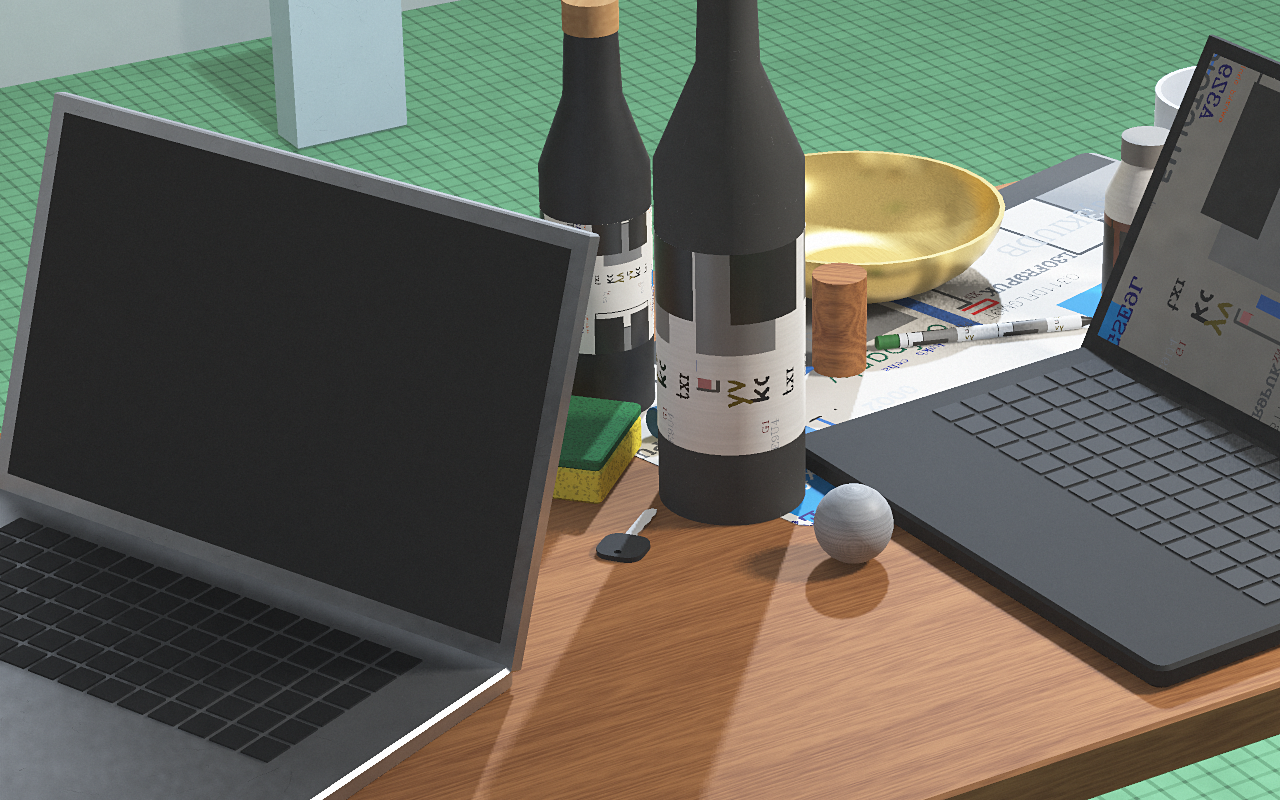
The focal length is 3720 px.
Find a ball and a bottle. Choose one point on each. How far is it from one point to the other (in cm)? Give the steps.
Ball: pixel (853, 523), depth ~ 183.2 cm
Bottle: pixel (605, 202), depth ~ 195.3 cm
Offset in the image plane ~ 20.6 cm
Depth offset = 195.3 - 183.2 = 12.1 cm
Straight-line distance = sqrt(offset in the image plane**2 + depth offset**2) = sqrt(20.6**2 + 12.1**2) = 23.9 cm
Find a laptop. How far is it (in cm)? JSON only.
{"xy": [267, 464], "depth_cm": 182.3}
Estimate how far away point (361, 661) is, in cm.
175.3
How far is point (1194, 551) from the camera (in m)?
1.83
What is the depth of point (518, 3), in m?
4.76
